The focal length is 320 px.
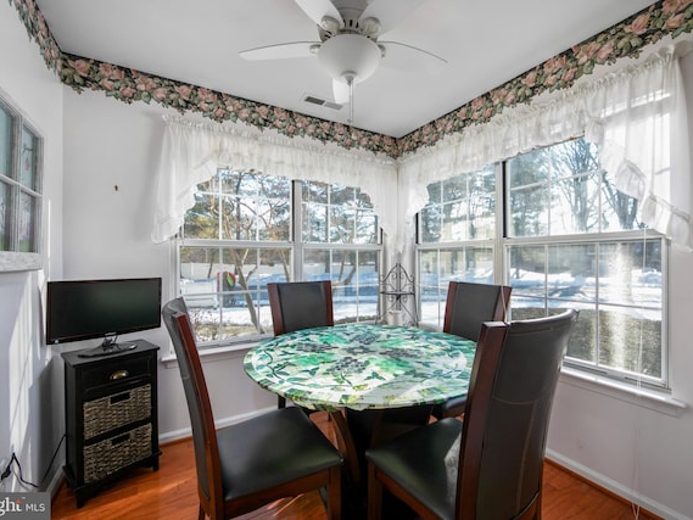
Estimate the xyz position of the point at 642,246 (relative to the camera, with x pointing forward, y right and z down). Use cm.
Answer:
(172, 161, -7)

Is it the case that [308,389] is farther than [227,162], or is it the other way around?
[227,162]

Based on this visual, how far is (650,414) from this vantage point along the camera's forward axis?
1.62 m

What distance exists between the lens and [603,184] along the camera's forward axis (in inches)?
74.8

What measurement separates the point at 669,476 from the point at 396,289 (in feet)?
7.42

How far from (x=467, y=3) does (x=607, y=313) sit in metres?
1.88

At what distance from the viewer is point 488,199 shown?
2.63 metres

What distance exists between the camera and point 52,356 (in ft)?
6.58

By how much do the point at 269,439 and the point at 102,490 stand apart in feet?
4.09

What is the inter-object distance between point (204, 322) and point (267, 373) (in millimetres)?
1406

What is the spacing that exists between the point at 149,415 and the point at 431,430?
5.48 ft

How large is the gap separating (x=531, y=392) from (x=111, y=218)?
2544 millimetres

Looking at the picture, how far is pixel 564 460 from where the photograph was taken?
1966 mm

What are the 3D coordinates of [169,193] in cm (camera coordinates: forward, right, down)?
(228, -122, -47)

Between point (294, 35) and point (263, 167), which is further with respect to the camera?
point (263, 167)

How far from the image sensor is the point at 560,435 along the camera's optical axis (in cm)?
200

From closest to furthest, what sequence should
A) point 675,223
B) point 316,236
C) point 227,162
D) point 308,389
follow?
point 308,389
point 675,223
point 227,162
point 316,236

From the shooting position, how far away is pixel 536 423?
99cm

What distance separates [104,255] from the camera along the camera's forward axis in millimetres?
2174

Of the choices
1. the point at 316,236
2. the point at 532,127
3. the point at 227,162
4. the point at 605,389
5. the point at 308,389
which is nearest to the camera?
the point at 308,389

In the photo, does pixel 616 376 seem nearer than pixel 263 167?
Yes

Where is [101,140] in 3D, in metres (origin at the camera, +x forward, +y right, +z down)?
(2.19, -1.61, -0.79)

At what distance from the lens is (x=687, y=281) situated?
1.52 meters
